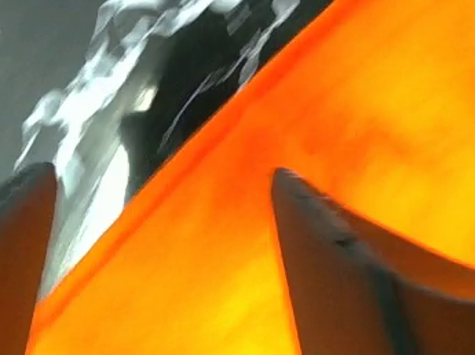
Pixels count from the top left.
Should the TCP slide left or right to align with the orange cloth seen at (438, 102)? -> Right
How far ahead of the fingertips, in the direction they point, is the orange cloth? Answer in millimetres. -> 30 mm
